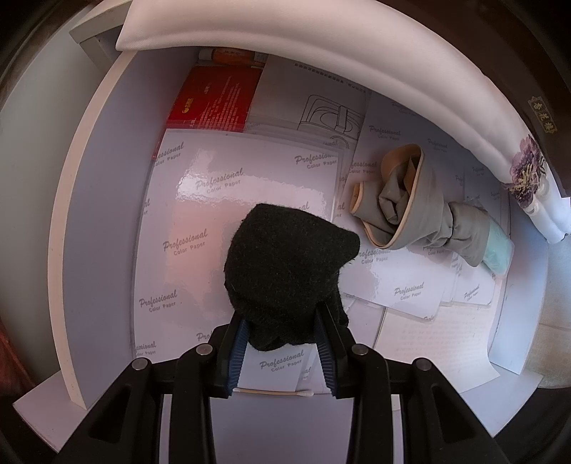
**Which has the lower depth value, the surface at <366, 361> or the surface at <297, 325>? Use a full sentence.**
Depth-wise, of the surface at <366, 361> and the surface at <297, 325>, the nearer is the surface at <366, 361>.

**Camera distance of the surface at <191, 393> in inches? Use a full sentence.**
Looking through the camera, the surface at <191, 393> is about 2 inches away.

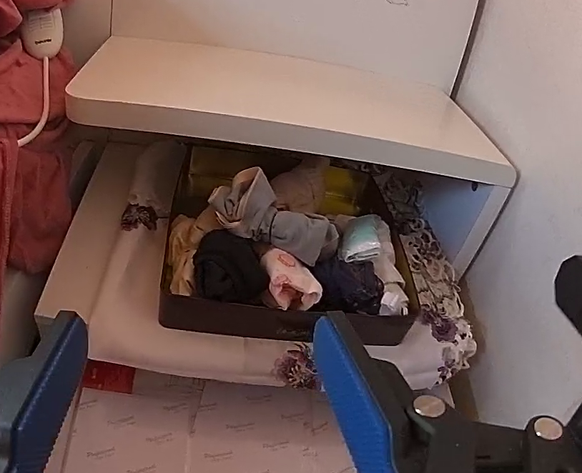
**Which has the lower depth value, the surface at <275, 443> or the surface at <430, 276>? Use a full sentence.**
Depth-wise, of the surface at <275, 443> and the surface at <430, 276>, the nearer is the surface at <275, 443>.

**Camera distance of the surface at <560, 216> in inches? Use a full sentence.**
Looking through the camera, the surface at <560, 216> is about 18 inches away.

